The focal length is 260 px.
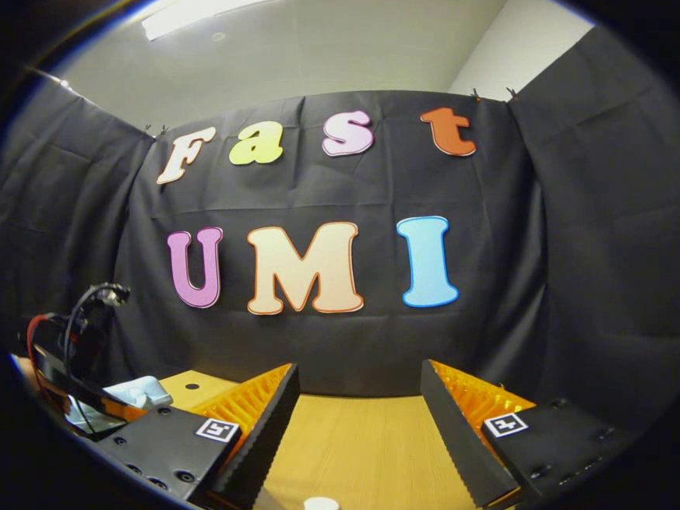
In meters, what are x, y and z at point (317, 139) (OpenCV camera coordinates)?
(-0.101, -0.539, 0.931)

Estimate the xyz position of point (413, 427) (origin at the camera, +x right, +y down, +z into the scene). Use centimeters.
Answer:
(19.7, 55.8, 52.7)

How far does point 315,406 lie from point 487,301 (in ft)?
2.326

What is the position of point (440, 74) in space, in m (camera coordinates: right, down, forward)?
(0.984, -2.144, 1.772)

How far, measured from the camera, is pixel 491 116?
825 mm

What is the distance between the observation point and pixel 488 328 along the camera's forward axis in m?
0.729

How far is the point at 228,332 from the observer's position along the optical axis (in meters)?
0.807

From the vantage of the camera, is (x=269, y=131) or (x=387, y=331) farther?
(x=269, y=131)

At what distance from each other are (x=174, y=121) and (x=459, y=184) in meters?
3.401

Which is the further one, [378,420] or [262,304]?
[262,304]

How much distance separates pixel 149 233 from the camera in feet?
2.926

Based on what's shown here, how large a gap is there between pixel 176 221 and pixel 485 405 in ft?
3.749

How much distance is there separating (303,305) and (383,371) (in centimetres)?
36.8

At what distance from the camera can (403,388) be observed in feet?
2.380

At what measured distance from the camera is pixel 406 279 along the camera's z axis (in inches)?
30.70

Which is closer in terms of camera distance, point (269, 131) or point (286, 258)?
point (286, 258)

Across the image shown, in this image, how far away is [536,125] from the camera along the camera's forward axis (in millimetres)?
674

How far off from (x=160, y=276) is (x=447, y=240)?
1.154 metres

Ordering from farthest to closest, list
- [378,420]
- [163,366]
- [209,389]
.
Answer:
[163,366]
[209,389]
[378,420]

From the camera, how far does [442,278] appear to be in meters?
0.763

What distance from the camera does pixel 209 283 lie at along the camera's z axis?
823 mm

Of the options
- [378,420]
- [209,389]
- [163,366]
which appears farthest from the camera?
[163,366]

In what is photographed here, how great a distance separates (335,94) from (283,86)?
1683mm
